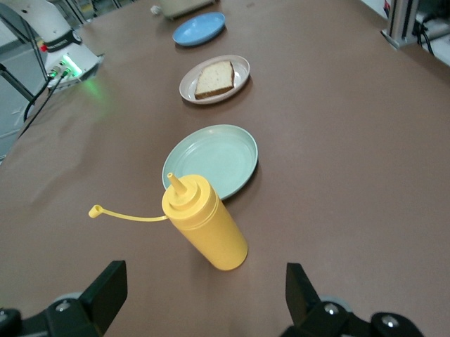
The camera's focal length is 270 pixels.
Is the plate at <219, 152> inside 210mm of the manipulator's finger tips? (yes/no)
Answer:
No.
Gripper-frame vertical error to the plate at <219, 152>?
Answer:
48mm up.
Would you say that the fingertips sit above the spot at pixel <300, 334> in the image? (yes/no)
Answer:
Yes.
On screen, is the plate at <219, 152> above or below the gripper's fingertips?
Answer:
Above.
